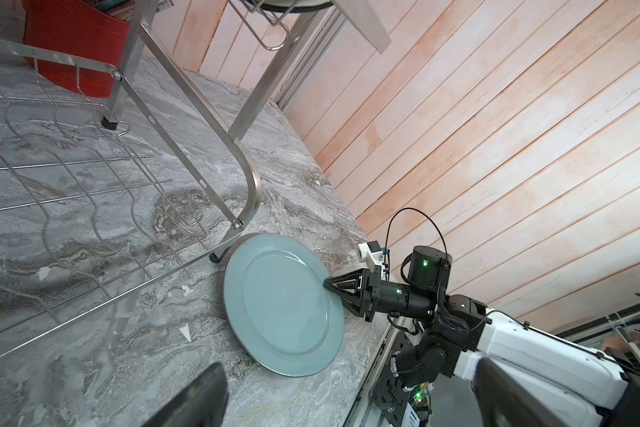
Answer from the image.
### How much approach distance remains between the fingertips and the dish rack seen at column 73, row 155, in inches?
9.9

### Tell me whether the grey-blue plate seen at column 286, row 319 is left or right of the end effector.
left

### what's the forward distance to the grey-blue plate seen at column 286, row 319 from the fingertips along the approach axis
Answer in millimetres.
231

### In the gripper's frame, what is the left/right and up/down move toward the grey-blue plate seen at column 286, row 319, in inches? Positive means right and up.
(-3.7, -8.0)

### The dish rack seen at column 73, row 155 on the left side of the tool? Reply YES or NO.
YES

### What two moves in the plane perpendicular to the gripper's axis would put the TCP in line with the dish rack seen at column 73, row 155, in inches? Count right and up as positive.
(-13.0, 1.1)

